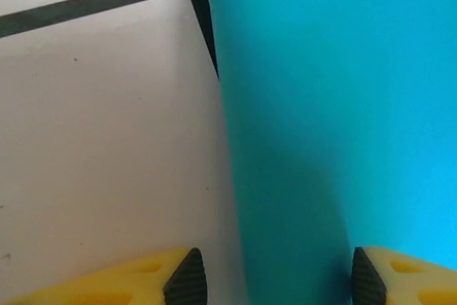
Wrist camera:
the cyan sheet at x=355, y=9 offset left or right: Right by 2.0 centimetres.
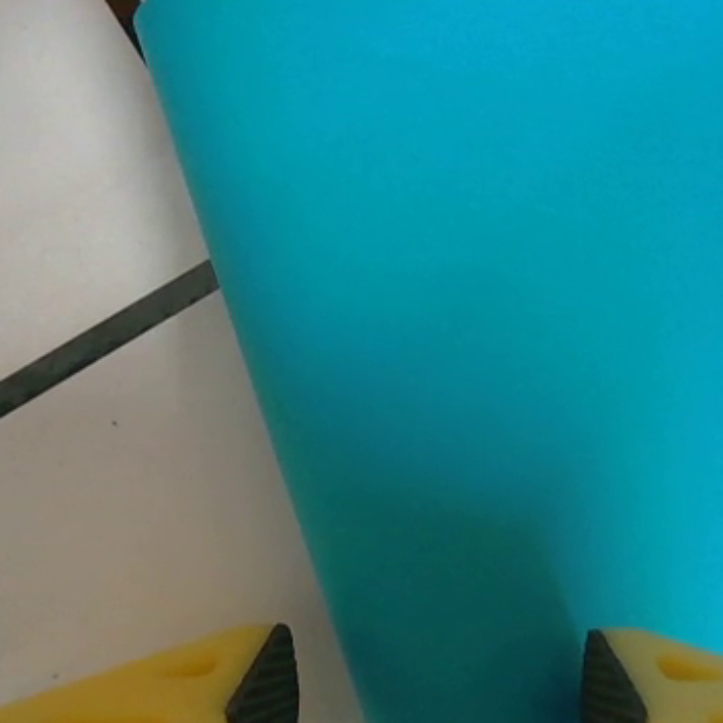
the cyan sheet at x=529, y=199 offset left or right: Right by 1.2 centimetres.
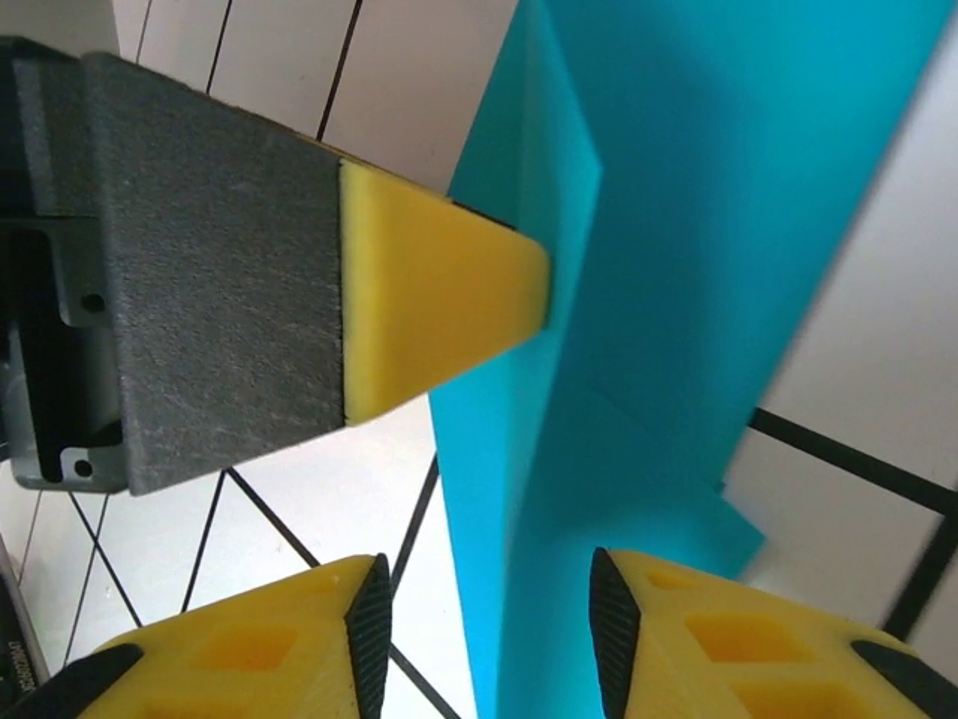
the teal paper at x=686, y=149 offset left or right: Right by 3.9 centimetres.
